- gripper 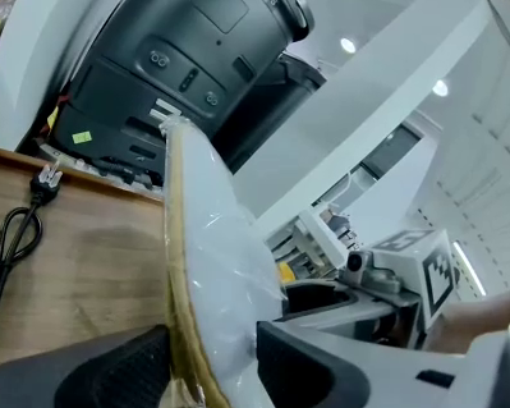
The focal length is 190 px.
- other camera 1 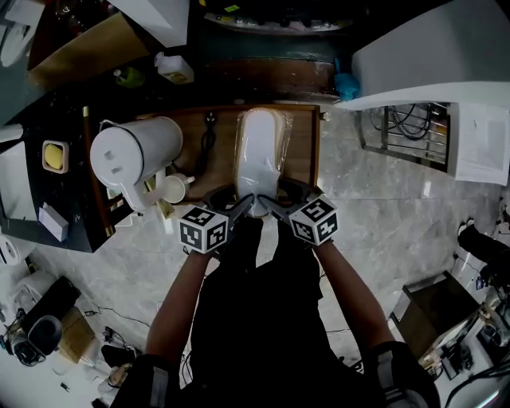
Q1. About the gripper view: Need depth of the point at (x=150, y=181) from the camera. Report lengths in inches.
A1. About 27.3 inches.

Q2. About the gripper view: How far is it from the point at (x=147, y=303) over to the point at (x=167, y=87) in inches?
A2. About 23.7 inches.

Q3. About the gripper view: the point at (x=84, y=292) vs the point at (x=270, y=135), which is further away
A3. The point at (x=270, y=135).

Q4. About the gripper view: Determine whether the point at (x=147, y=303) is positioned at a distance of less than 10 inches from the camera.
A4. Yes.

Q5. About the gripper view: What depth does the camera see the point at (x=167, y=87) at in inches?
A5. About 20.3 inches.

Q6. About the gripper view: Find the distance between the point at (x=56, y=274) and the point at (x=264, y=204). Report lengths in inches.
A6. About 24.6 inches.

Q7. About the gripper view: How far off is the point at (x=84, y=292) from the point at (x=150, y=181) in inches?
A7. About 26.0 inches.

